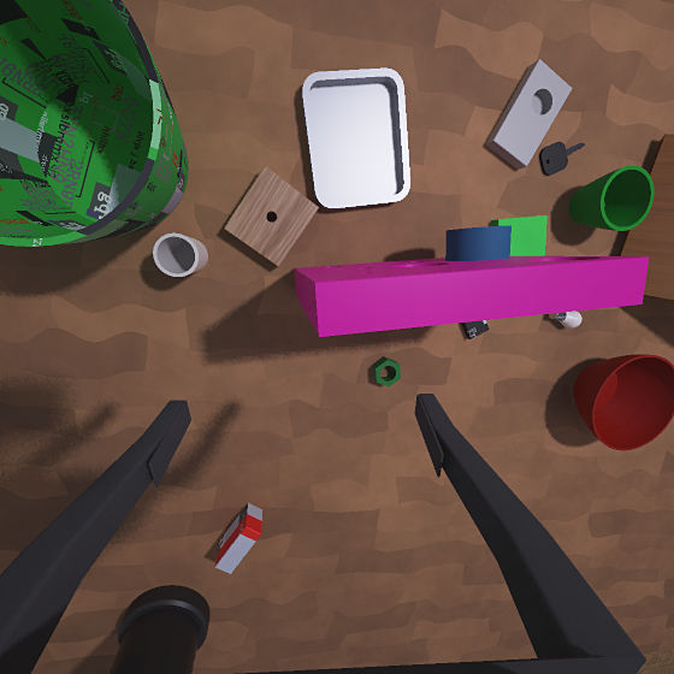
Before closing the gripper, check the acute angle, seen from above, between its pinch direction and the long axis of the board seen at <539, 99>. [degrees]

60°

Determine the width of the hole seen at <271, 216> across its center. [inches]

0.4 in

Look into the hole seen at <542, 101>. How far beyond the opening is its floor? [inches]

0.4 in

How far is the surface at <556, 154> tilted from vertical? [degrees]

90°

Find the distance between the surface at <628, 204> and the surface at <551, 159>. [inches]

3.4 in

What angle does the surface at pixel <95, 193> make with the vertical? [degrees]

90°

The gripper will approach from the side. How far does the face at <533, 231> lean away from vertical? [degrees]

90°

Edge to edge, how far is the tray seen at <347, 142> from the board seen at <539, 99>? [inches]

3.3 in

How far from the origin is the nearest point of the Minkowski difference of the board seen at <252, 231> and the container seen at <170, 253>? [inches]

0.9 in

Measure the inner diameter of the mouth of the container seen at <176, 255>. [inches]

1.1 in

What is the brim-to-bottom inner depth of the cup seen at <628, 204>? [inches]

1.5 in

